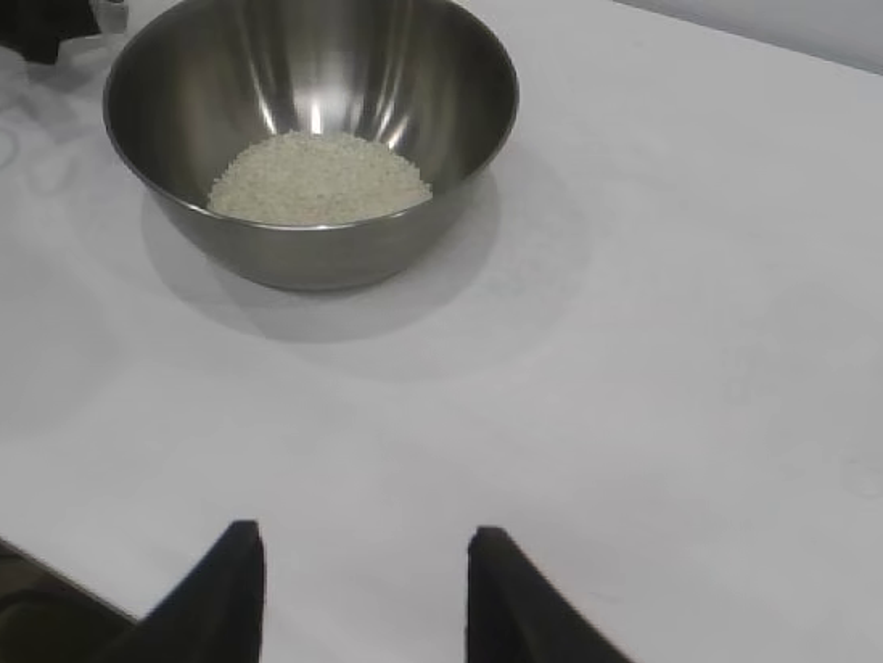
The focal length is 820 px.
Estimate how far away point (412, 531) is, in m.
0.307
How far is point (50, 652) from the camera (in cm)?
75.9
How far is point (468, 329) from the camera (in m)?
0.364
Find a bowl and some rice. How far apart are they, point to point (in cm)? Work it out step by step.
Bowl: pixel (219, 76), depth ≈ 39.5 cm
Rice: pixel (298, 177), depth ≈ 40.5 cm
Gap across the image ≈ 5.8 cm
Depth gap = 40.5 - 39.5 = 1.0 cm
Straight-line distance = sqrt(gap across the image^2 + depth gap^2) = sqrt(5.8^2 + 1.0^2) = 5.9 cm
